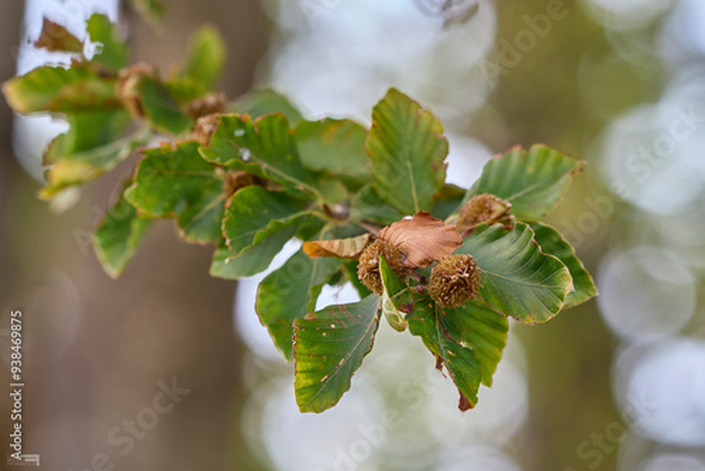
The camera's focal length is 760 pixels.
Q1. Can you estimate how wide the curled leaf at (422, 239) actually is? No need to be exact.
A1. 21 millimetres.

Q2. Give your best guess for how wide the green leaf at (406, 153) is. No need to be exact.
A2. 35 millimetres.

Q3. Teleop here, how wide is the beech nut husk at (374, 264) so I can set the jaws? No need to be exact.
A3. 19 millimetres.

Q4. What is the depth value of the curled leaf at (422, 239)? No need to be exact.
A4. 284 millimetres.

